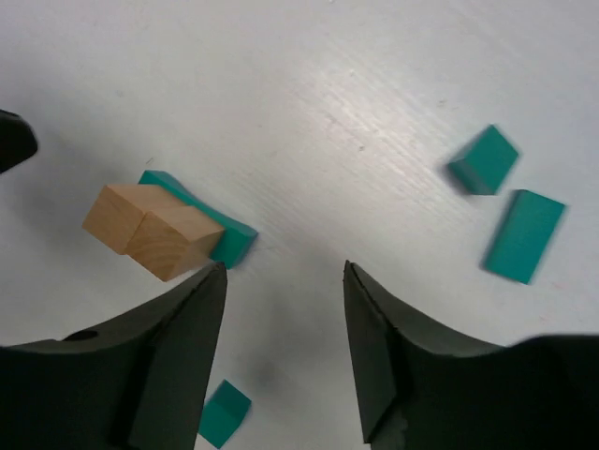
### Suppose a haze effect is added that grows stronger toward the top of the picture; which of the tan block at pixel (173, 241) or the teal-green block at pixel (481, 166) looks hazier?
The teal-green block.

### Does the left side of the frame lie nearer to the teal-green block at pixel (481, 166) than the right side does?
No.

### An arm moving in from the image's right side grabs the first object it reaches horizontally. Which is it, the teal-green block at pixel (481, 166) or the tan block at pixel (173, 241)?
The teal-green block.

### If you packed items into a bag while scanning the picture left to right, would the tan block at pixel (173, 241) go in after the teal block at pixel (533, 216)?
No.

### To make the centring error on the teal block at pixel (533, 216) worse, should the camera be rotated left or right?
Left.

